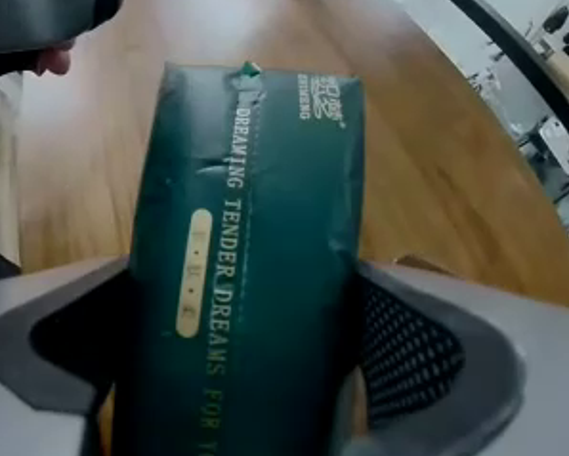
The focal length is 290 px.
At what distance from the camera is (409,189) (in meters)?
0.312

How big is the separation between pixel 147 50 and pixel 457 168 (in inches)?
17.08

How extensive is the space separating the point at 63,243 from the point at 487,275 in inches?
17.72

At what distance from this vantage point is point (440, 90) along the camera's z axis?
34.2cm

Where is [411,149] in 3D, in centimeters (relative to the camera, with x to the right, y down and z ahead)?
(15.1, -8.4, 32.2)

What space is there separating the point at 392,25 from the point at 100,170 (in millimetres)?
460

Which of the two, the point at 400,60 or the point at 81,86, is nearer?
the point at 81,86

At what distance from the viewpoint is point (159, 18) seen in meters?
0.324

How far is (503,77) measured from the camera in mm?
4201

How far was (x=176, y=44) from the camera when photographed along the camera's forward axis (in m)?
0.318

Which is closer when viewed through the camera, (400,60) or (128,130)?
(128,130)

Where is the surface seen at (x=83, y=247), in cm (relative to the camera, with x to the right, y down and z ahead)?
(-20.3, 3.2, 26.4)

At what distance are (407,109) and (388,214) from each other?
0.140 metres

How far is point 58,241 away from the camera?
26.1cm

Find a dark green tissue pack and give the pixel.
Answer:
(247, 214)

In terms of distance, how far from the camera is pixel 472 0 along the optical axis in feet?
1.052

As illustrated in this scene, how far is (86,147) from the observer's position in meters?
0.281
